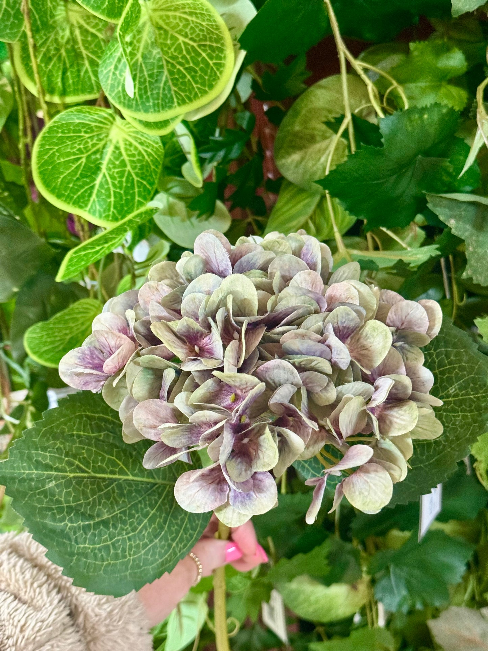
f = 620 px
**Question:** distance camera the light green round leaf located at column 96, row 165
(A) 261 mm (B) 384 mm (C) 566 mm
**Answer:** B

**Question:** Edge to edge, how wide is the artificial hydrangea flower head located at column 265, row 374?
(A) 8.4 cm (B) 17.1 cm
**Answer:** B

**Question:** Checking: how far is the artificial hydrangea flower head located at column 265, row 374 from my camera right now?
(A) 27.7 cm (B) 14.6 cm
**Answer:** A

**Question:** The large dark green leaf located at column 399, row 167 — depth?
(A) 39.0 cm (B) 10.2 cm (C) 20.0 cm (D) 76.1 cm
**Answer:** A

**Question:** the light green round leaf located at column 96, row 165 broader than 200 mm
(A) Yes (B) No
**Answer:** B

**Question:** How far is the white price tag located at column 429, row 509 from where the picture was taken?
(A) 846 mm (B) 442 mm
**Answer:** B

